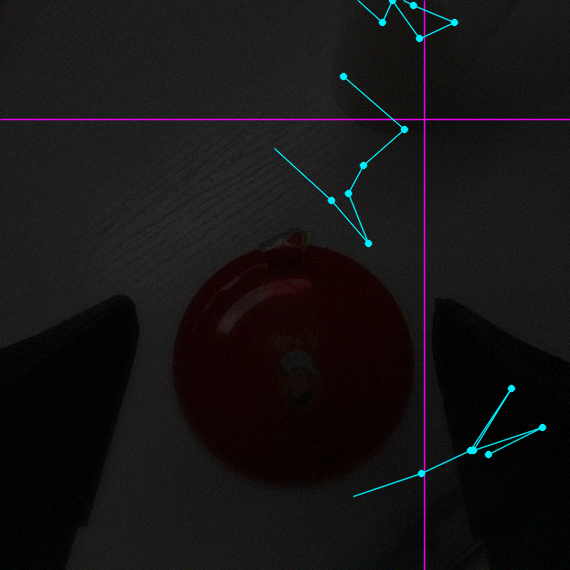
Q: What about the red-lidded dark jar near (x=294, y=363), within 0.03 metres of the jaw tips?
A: Yes
